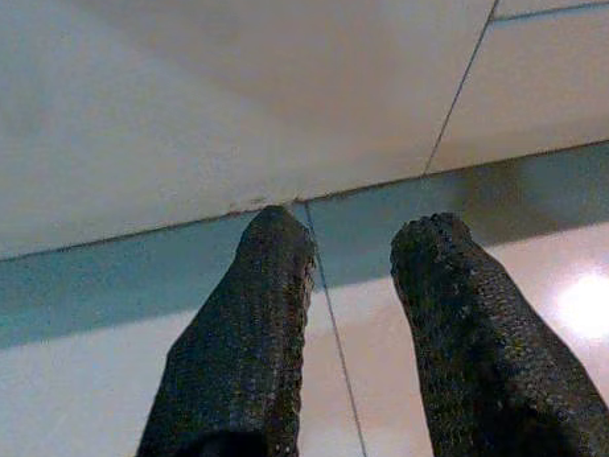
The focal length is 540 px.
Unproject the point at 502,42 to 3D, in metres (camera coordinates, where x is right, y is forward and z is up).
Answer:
(0.178, 0.457, 0.167)

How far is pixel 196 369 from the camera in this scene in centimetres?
6.4

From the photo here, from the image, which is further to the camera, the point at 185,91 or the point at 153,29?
the point at 185,91

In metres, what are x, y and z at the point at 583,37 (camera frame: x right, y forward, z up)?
(0.264, 0.476, 0.181)

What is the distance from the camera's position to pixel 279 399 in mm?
62

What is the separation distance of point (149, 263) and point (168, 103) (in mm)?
334

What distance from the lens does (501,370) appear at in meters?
0.063

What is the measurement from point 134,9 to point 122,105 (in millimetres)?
103

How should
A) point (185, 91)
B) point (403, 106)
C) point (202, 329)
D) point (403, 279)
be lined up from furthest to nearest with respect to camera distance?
point (403, 106), point (185, 91), point (403, 279), point (202, 329)

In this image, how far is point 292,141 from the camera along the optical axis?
531mm

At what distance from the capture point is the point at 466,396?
69 millimetres

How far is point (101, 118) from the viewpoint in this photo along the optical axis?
0.424 meters

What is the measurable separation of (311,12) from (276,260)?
1.073 ft

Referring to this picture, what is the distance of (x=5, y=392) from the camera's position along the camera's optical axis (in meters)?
0.660

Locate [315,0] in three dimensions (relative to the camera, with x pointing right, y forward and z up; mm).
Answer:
(7, 355, 158)

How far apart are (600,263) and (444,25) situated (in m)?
0.471

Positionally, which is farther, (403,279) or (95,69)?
(95,69)

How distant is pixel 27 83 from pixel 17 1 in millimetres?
78

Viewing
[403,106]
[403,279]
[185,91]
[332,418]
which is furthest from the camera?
[332,418]

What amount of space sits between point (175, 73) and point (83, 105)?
0.076 m

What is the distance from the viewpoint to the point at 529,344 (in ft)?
0.211

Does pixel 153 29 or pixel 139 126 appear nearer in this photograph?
pixel 153 29

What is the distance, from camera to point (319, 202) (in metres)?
0.732
